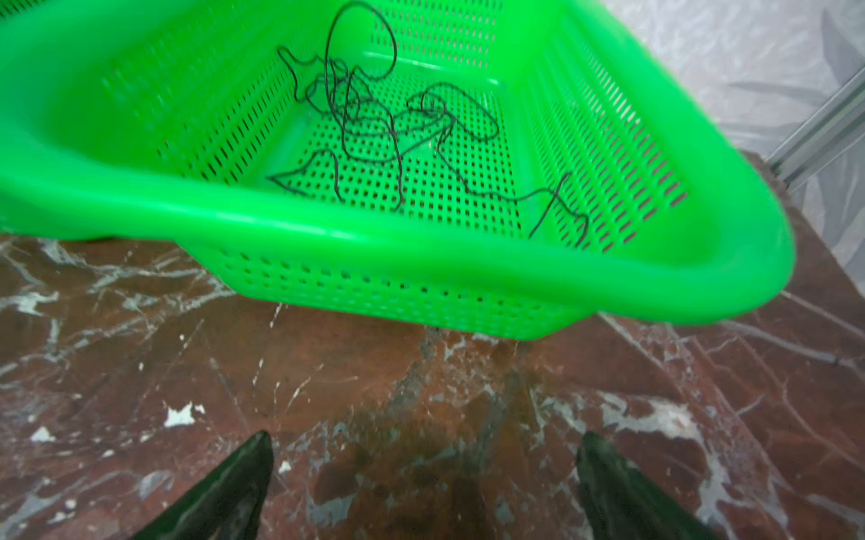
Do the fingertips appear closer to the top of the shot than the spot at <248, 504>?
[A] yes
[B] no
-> [A]
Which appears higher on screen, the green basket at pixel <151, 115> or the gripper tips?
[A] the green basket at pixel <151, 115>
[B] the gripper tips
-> [A]
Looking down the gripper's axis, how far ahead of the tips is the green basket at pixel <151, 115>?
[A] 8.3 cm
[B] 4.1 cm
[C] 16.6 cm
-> [A]
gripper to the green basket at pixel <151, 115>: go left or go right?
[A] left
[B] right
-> [A]
